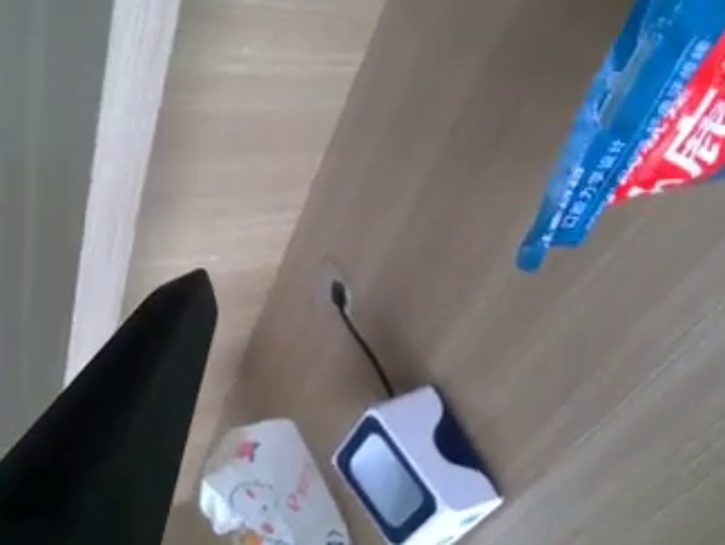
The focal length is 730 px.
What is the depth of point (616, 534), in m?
0.467
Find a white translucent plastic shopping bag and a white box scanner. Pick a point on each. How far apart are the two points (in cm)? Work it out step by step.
White translucent plastic shopping bag: at (266, 501), depth ~ 67.0 cm
White box scanner: at (409, 463), depth ~ 53.8 cm
Offset in the image plane ~ 15.0 cm
Depth offset = 67.0 - 53.8 = 13.2 cm
Straight-line distance = sqrt(offset in the image plane**2 + depth offset**2) = sqrt(15.0**2 + 13.2**2) = 20.0 cm
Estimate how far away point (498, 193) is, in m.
0.504
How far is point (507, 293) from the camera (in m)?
0.510
